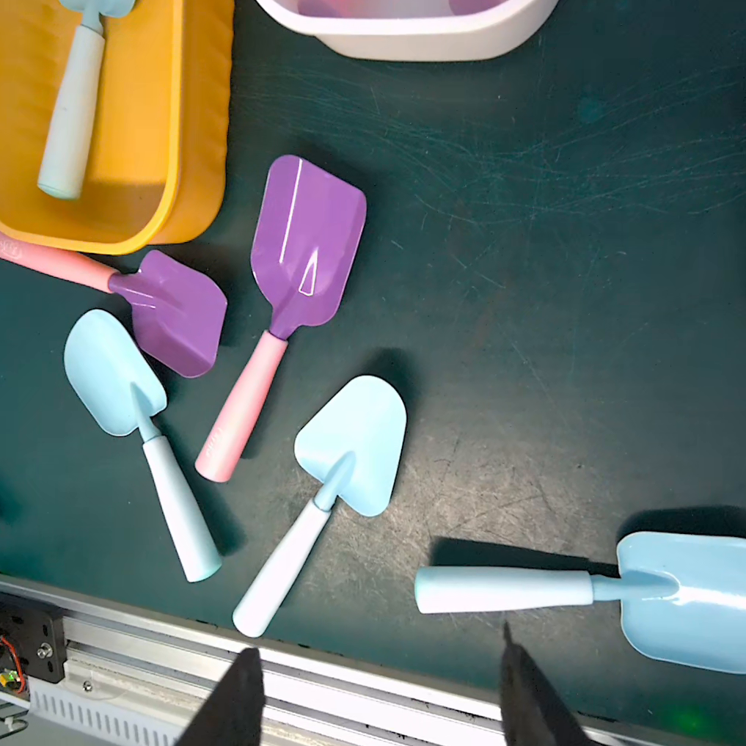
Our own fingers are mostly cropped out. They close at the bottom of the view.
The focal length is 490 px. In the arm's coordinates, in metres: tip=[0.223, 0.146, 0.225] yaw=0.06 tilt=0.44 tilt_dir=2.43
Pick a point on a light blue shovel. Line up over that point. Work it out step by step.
Light blue shovel: pixel (715, 598)
Where the gripper would land: (489, 438)
Offset right in the picture ~ 0.123 m
Offset up in the picture ~ -0.072 m
Picture right, in the arm's axes = (cos(yaw), sin(yaw)) = (cos(0.06), sin(0.06)) = (0.998, 0.060)
Picture up, in the arm's axes = (-sin(yaw), cos(yaw)) = (-0.060, 0.998)
Move = offset right * picture right + offset up * picture up = 0.123 * (0.998, 0.060) + (-0.072) * (-0.060, 0.998) = (0.127, -0.064) m
Goal = tip + move = (0.223, 0.146) + (0.127, -0.064) = (0.350, 0.082) m
Distance to move = sqrt(0.127**2 + (-0.064)**2) = 0.142 m
Already lined up (within 0.02 m)? 0.142 >= 0.02, so no
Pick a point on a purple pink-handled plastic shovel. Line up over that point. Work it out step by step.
Purple pink-handled plastic shovel: pixel (314, 206)
Where the gripper would land: (489, 438)
Offset right in the picture ~ -0.106 m
Offset up in the picture ~ 0.128 m
Picture right, in the arm's axes = (cos(yaw), sin(yaw)) = (cos(0.06), sin(0.06)) = (0.998, 0.060)
Picture up, in the arm's axes = (-sin(yaw), cos(yaw)) = (-0.060, 0.998)
Move = offset right * picture right + offset up * picture up = -0.106 * (0.998, 0.060) + 0.128 * (-0.060, 0.998) = (-0.113, 0.121) m
Goal = tip + move = (0.223, 0.146) + (-0.113, 0.121) = (0.110, 0.267) m
Distance to move = sqrt((-0.113)**2 + 0.121**2) = 0.166 m
Already lined up (within 0.02 m)? 0.166 >= 0.02, so no
